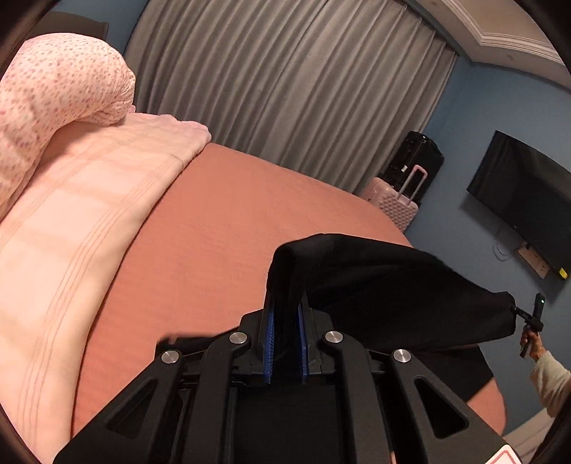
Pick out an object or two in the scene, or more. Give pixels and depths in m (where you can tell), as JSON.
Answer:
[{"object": "pink blanket", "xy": [82, 228]}, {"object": "black pants", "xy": [385, 286], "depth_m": 0.195}, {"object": "bed", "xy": [221, 228], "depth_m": 0.499}]

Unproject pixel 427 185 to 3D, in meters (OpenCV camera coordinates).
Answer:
(1.142, -0.451, 1.514)

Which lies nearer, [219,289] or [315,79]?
[219,289]

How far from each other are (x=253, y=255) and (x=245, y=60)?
1426mm

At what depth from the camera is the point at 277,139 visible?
1.475m

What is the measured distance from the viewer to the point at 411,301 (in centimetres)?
20.1

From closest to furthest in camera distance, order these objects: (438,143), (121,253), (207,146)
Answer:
(121,253) < (207,146) < (438,143)

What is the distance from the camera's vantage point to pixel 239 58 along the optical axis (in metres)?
1.111

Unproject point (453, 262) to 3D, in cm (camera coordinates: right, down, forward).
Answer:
(112.9, 15.0, 120.2)

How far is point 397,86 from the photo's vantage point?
1.307m

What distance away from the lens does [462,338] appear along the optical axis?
7.47 inches

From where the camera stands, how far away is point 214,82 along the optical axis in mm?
1191

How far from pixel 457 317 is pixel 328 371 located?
0.250 meters

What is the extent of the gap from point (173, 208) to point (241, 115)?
1.202 meters

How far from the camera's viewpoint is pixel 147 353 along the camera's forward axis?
212 millimetres

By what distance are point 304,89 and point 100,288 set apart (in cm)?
157.8

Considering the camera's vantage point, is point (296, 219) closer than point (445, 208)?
Yes

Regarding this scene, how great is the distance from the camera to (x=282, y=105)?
52.53 inches
